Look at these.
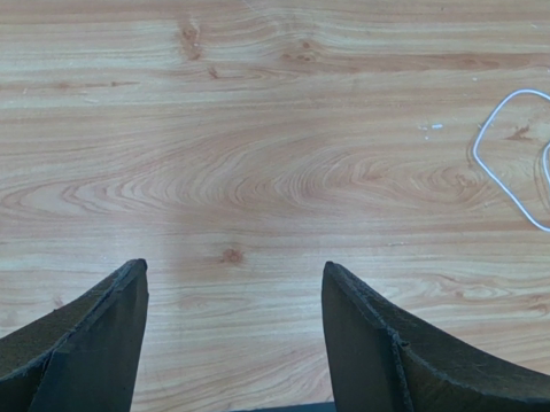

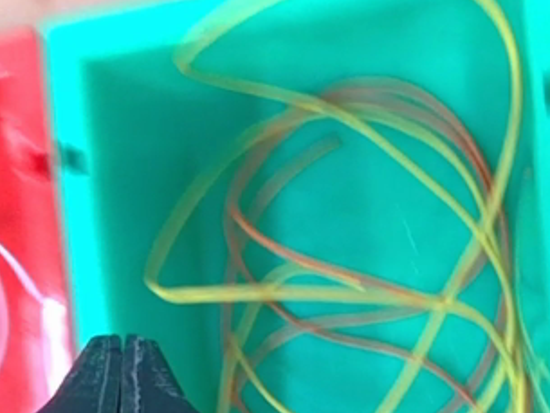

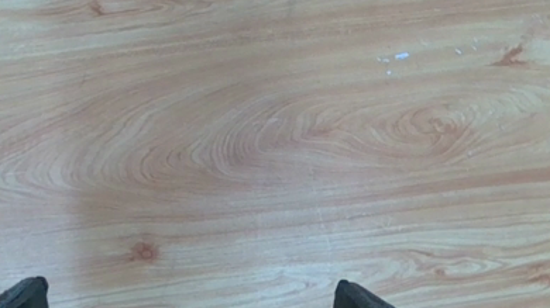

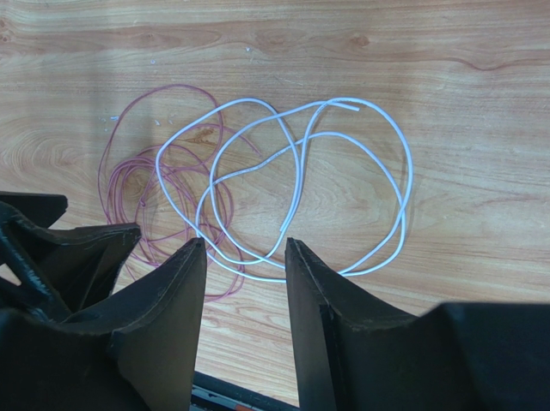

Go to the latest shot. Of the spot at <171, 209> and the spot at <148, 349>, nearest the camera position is the spot at <148, 349>.
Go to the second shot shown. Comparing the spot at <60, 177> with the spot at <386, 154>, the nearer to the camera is the spot at <60, 177>.
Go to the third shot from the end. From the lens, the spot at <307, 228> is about 25.7 centimetres away.
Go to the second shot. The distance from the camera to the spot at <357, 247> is 25.4 centimetres.
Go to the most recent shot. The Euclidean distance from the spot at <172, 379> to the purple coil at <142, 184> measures 21.2 centimetres.
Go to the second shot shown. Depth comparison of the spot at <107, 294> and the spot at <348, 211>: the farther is the spot at <348, 211>.
